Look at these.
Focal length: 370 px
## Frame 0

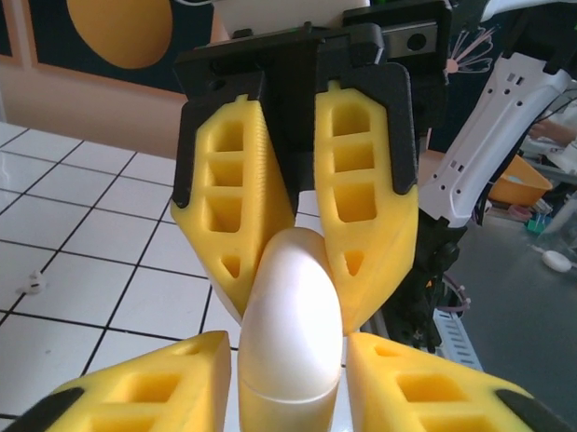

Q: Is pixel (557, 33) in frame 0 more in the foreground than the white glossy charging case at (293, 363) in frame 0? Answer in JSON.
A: {"result": false}
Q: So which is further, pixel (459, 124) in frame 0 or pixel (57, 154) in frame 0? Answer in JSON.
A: {"result": "pixel (459, 124) in frame 0"}
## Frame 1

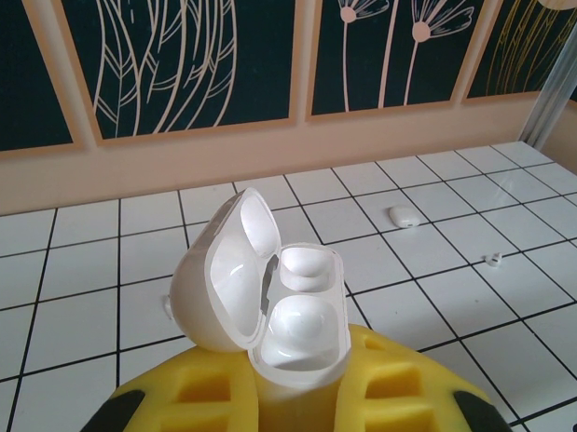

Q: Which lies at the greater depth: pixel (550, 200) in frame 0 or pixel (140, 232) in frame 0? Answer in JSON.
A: {"result": "pixel (550, 200) in frame 0"}
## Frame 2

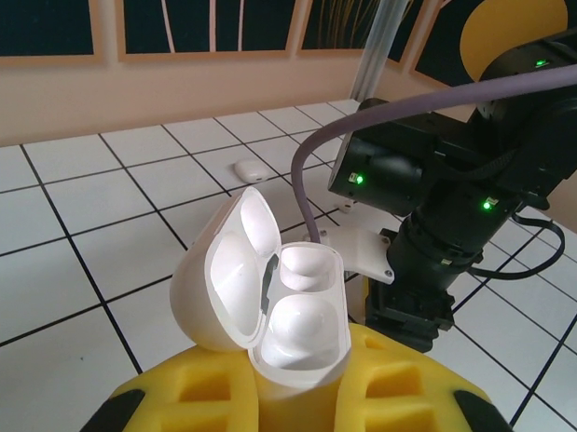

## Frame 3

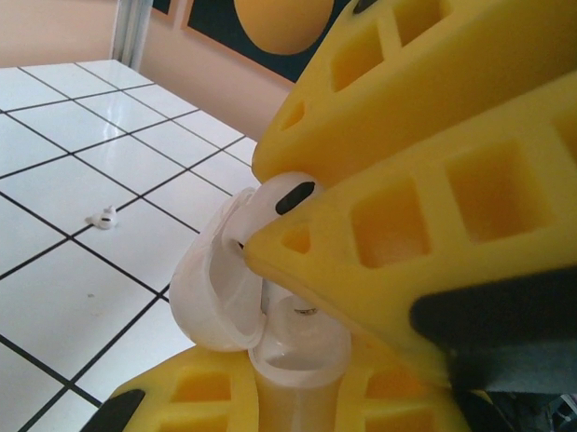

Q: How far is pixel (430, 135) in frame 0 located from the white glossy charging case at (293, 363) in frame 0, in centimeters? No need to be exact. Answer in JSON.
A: {"result_cm": 76}
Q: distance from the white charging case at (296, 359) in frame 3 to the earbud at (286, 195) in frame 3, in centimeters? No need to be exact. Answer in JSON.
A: {"result_cm": 3}
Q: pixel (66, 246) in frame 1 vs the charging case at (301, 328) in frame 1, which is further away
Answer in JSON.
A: {"result": "pixel (66, 246) in frame 1"}
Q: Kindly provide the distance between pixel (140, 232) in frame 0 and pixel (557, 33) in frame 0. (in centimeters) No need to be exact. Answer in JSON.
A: {"result_cm": 54}
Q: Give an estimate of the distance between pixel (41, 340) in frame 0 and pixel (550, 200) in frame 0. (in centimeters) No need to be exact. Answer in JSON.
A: {"result_cm": 112}
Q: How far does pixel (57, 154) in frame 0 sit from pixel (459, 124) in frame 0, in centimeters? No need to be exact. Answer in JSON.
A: {"result_cm": 76}
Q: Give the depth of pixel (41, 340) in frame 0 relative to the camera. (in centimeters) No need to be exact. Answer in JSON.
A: {"result_cm": 37}
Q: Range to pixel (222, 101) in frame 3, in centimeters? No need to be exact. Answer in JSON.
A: {"result_cm": 72}
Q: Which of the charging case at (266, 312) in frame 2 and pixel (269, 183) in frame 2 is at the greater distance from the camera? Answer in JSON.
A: {"result": "pixel (269, 183) in frame 2"}
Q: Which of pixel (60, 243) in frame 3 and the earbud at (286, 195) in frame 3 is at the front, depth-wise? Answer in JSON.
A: {"result": "earbud at (286, 195) in frame 3"}
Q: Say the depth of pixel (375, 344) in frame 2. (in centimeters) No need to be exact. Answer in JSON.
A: {"result_cm": 8}
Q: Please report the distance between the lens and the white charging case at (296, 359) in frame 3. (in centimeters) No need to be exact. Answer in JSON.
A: {"result_cm": 7}
